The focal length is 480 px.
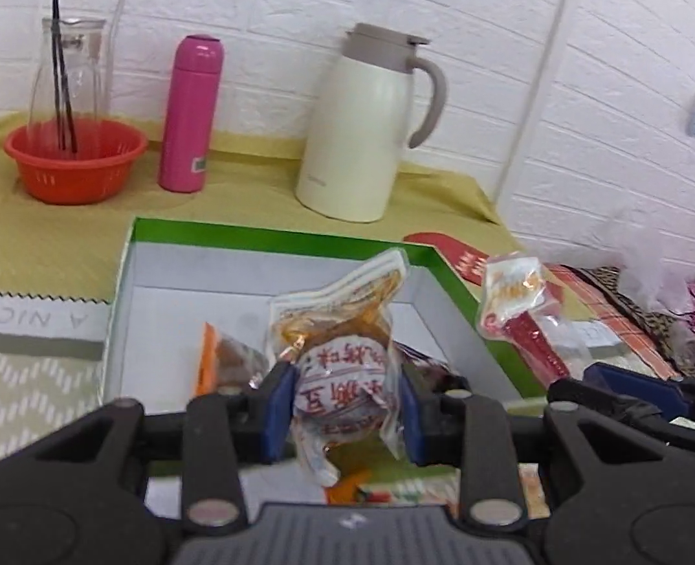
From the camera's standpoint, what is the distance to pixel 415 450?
4.01 inches

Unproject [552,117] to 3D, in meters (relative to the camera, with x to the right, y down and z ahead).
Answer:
(0.371, -0.295, 0.780)

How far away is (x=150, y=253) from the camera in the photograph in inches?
15.06

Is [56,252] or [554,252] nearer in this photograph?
[56,252]

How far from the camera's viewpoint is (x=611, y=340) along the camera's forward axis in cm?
53.4

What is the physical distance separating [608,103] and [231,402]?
954 mm

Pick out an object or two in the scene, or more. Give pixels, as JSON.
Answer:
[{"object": "open green box", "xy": [118, 303]}, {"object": "clear snack pouch", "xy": [341, 342]}]

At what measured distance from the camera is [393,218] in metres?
0.689

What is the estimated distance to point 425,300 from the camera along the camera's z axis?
465 millimetres

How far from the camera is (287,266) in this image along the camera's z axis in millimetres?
426

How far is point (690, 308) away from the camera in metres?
0.872

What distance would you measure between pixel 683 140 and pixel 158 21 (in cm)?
111.8

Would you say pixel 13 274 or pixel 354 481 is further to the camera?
pixel 13 274

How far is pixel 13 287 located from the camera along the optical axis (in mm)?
344

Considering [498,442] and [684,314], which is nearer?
[498,442]

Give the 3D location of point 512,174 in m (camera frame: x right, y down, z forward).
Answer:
(0.300, -0.194, 0.825)

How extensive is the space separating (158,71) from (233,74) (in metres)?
0.106

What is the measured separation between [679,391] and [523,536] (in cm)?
19.3
